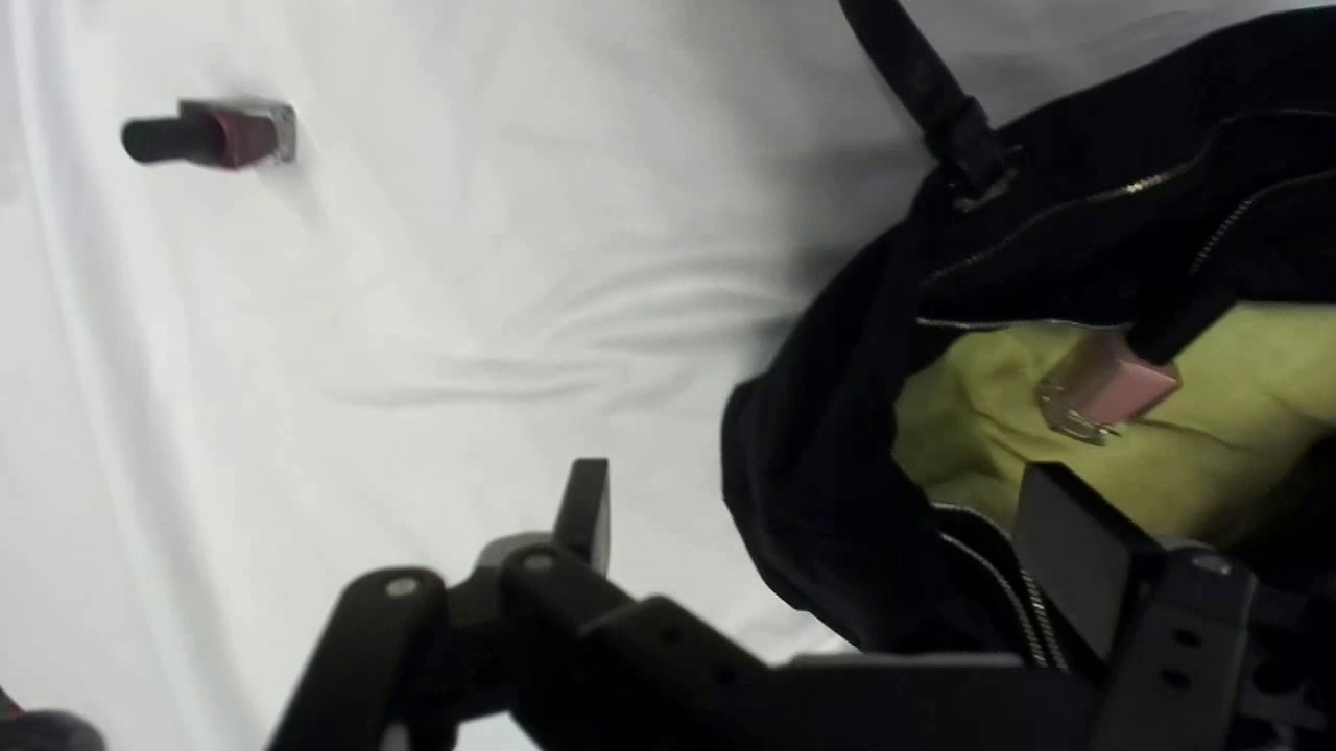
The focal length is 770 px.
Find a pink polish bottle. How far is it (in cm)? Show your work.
Location: (1121, 381)
Edge pixels: (1120, 330), (1168, 397)
Span in the image = sqrt((1168 - 1120)^2 + (397 - 330)^2) = 82 px
Physical span ≈ 3.1 cm
Depth = focal length * physical span / span in the image = 770 * 3.1 / 82 = 29.1 cm
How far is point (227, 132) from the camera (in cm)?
32.4
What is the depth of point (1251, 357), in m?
0.302
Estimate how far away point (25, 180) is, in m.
0.400
